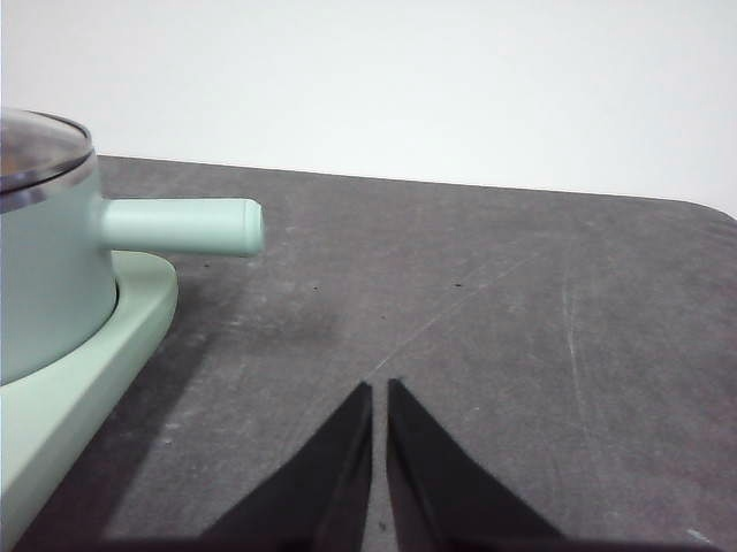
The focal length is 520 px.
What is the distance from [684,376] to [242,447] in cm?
30.5

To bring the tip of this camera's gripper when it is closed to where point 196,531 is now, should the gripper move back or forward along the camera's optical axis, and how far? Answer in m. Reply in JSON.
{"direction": "forward", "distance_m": 0.118}

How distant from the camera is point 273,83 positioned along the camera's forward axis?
2.227 ft

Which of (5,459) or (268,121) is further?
(268,121)

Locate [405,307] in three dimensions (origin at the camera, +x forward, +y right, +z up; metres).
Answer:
(0.429, 0.023, -0.028)

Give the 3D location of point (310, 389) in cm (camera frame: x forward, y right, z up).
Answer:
(33.3, -4.3, -7.4)

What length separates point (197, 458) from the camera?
279 millimetres

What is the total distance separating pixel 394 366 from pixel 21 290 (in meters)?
0.220

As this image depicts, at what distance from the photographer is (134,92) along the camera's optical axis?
2.273 feet

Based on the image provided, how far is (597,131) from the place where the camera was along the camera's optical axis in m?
0.688

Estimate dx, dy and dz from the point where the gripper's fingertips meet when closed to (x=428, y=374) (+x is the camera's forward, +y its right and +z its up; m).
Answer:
(0.232, 0.034, -0.039)

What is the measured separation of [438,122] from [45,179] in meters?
0.540

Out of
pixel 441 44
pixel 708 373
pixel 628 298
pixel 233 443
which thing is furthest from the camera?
pixel 441 44

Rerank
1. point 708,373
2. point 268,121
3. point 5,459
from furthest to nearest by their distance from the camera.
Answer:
point 268,121, point 708,373, point 5,459

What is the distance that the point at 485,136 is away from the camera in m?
0.697

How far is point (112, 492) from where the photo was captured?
25.6 centimetres

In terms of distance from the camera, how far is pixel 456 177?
28.52 inches

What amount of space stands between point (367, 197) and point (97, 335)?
1.390 ft

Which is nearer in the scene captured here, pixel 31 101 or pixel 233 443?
pixel 233 443

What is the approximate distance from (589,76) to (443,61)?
0.602 ft

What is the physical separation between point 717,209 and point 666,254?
0.747 ft

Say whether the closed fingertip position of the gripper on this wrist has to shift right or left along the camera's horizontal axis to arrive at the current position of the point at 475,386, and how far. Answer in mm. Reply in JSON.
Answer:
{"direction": "right", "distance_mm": 64}

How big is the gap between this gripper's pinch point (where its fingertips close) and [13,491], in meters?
0.164

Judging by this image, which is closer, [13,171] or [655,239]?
[13,171]

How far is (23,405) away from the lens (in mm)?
228

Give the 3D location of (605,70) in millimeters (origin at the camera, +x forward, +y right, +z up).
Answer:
(652, 284, 255)

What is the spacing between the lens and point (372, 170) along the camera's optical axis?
0.725m
